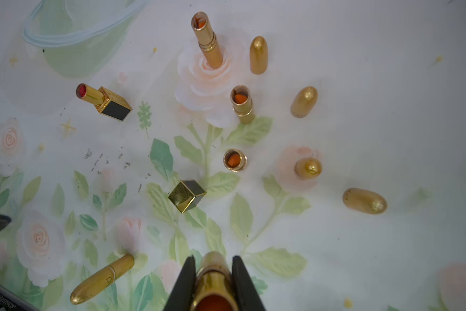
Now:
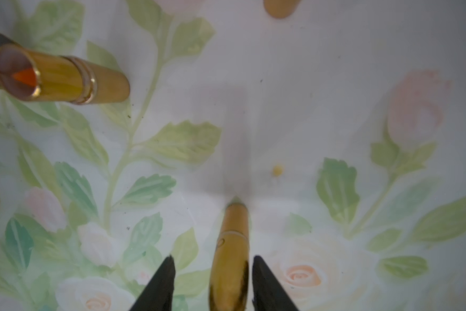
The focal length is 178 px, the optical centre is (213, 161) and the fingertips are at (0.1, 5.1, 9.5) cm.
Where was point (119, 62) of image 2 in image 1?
[250, 207]
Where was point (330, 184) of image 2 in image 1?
out of view
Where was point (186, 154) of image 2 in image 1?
[279, 269]
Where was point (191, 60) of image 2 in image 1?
[293, 216]
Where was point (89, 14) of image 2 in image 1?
[242, 182]
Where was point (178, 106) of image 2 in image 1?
[280, 238]
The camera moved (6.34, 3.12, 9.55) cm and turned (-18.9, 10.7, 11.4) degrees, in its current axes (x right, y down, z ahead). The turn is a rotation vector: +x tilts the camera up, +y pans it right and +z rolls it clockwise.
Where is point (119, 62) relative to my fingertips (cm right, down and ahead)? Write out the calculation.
Same point in image 1: (250, 207)
Lens distortion: small
Corrected for the turn = (250, 207) rotated by (18.9, -10.7, -11.4) degrees = (218, 143)
Shift in x = 218 - 119 = 99 px
Pixels from centre = 218 - 213 = 5 px
Depth = (focal length × move right - pixels from centre × move ahead) / shift = (178 × 6.34 - 5 × 9.55) / 99 = (1128.52 - 47.75) / 99 = 1080.77 / 99 = 10.9 cm
Right of the camera ≈ -5.7 cm
Down from the camera ≈ -5.7 cm
Offset = (right, down, depth) - fingertips = (-5.7, -5.7, 10.9) - (0.1, 5.1, 9.5) = (-5.8, -10.8, 1.4) cm
Between the fingers? no
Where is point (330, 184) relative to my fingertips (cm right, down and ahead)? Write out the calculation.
Same point in image 1: out of view, so can't triangulate
Depth ≈ 12.7 cm
Right of the camera ≈ 8.4 cm
Down from the camera ≈ 1.5 cm
Offset = (right, down, depth) - fingertips = (8.4, 1.5, 12.7) - (0.1, 5.1, 9.5) = (8.3, -3.6, 3.2) cm
Between the fingers? no
